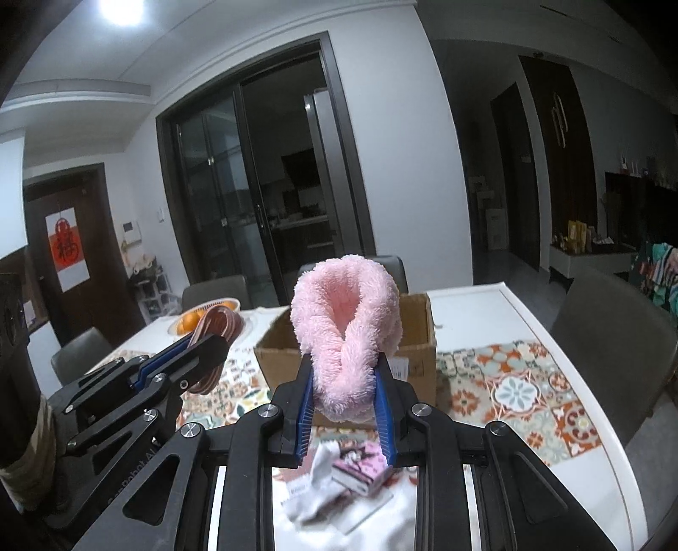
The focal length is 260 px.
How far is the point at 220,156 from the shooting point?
1588 mm

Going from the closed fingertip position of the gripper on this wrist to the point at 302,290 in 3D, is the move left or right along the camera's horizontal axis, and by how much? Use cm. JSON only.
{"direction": "left", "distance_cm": 2.1}

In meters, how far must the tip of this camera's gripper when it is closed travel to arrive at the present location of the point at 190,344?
0.09

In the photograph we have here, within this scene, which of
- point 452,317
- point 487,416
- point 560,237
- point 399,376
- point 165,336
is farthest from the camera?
point 560,237

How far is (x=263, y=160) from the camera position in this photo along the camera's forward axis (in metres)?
3.23

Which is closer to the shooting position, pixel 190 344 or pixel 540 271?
pixel 190 344

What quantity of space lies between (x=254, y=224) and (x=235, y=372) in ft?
4.74

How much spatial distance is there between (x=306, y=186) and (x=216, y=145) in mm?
2154

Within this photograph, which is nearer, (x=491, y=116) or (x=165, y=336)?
(x=165, y=336)

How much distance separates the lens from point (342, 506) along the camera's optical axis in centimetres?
22.8

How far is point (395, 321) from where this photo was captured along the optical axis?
121 mm

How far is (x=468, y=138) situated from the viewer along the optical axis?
2.89m

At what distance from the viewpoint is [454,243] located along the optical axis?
142.5cm

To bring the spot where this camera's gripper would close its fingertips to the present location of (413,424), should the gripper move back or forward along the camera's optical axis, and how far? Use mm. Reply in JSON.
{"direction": "back", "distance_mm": 58}

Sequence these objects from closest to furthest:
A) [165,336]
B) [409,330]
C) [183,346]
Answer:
[183,346]
[409,330]
[165,336]

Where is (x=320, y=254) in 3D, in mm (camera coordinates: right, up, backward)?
(-314, 528, -3603)

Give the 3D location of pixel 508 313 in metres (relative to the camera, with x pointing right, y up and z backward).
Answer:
(0.394, -0.052, -0.530)

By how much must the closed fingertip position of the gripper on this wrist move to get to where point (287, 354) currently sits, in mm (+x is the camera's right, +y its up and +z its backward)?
(-69, -40, -180)

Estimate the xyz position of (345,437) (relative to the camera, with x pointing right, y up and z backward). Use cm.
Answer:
(0.3, -20.9, -33.7)

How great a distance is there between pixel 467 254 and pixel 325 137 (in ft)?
3.84

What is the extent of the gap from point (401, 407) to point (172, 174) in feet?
7.61

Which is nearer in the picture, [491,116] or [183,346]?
[183,346]

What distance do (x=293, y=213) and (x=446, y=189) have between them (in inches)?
115.28

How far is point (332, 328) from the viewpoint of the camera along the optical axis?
0.12 metres

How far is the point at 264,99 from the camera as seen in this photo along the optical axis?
1.73 metres

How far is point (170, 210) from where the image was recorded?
1.70m

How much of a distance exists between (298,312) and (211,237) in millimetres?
2072
